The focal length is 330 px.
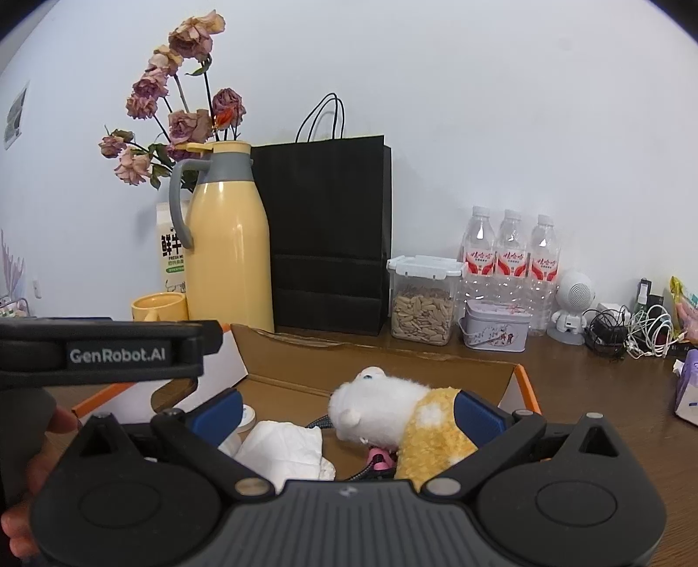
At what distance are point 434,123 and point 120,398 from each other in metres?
0.641

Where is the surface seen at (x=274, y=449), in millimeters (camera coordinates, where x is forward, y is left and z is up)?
(223, 58, -127)

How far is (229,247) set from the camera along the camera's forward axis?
43.8 cm

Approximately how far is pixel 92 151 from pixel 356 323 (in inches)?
41.40

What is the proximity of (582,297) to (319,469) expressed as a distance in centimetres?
54.8

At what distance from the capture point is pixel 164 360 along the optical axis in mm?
101

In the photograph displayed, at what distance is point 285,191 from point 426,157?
0.270m

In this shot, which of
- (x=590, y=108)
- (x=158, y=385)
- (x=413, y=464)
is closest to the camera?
(x=413, y=464)

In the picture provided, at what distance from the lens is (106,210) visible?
803 mm

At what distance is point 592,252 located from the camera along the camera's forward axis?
0.524 meters

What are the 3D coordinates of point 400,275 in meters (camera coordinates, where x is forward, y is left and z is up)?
(0.505, -0.081, 0.013)

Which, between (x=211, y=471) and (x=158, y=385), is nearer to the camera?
(x=211, y=471)

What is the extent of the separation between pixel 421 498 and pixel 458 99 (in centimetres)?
66.0

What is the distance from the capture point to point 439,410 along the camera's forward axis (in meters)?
0.200

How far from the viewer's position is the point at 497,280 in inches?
21.26

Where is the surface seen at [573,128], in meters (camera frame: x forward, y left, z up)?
(0.483, -0.445, 0.326)

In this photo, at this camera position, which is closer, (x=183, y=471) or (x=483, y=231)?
(x=183, y=471)

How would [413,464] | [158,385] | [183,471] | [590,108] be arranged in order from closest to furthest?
1. [183,471]
2. [413,464]
3. [158,385]
4. [590,108]

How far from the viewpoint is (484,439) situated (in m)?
0.098

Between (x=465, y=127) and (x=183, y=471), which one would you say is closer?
(x=183, y=471)

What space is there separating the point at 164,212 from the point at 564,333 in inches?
31.42

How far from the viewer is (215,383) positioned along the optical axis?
33.2 cm

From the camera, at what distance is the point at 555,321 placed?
54.1 centimetres
